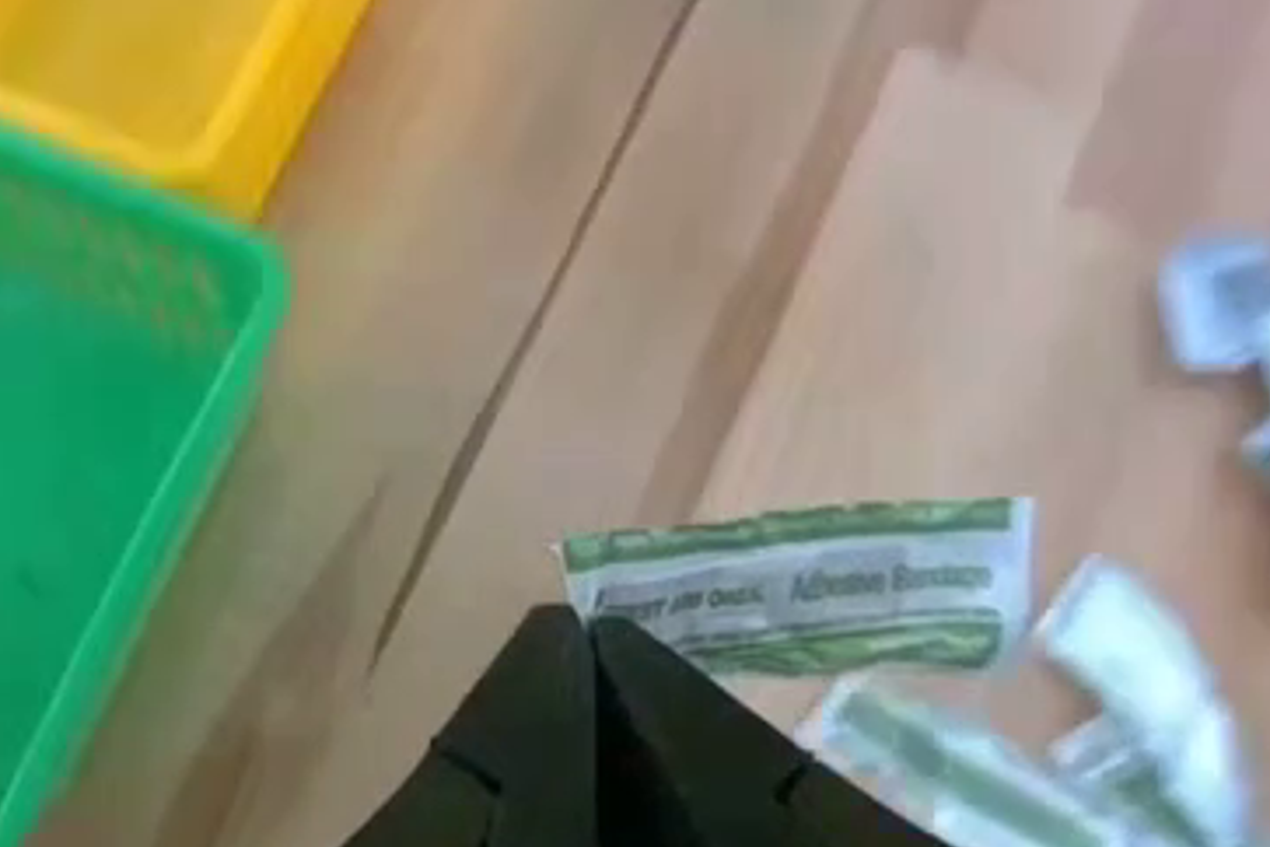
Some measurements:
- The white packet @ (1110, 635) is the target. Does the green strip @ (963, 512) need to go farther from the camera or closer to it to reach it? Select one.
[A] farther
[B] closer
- A
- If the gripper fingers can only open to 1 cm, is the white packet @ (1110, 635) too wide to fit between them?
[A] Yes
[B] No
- A
